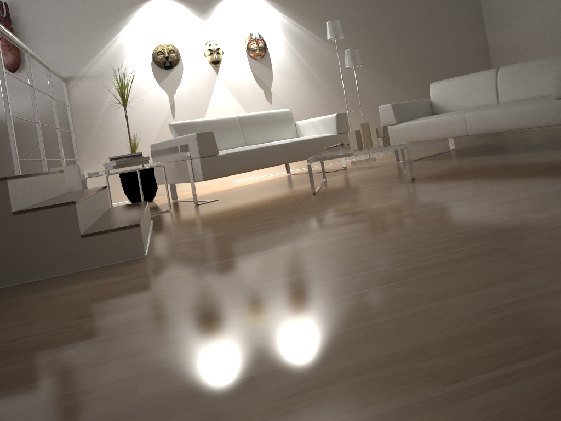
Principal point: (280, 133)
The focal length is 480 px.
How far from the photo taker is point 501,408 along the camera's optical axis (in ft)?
2.19

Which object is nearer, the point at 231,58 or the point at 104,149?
the point at 104,149

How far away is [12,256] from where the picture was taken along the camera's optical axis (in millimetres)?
2011

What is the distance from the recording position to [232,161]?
3.97m

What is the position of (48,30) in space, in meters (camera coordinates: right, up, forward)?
(-2.59, 1.14, 5.35)

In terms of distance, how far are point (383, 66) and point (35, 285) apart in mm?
5168

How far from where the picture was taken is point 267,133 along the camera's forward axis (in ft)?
16.4

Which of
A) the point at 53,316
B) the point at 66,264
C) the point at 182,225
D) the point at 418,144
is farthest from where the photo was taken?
the point at 418,144

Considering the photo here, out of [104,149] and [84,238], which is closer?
[84,238]

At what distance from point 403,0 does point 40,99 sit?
15.3 feet

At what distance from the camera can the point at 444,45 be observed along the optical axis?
257 inches

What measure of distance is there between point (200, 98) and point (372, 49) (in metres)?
2.34

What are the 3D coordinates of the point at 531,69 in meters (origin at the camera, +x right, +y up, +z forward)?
(2.18, 0.56, 4.15)

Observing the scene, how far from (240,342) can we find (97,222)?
5.38 ft

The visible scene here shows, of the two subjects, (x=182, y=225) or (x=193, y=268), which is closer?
(x=193, y=268)

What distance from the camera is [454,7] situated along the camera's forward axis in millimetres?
6590

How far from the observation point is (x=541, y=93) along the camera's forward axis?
407 centimetres

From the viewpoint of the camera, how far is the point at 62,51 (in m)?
5.37

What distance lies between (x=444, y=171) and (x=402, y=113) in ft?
4.16

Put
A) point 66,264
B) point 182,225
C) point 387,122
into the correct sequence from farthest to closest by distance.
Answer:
point 387,122 → point 182,225 → point 66,264

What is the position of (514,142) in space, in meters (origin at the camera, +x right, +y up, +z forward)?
(2.32, -0.09, 4.77)

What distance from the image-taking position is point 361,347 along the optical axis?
920 millimetres

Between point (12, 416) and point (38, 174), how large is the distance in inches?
73.3
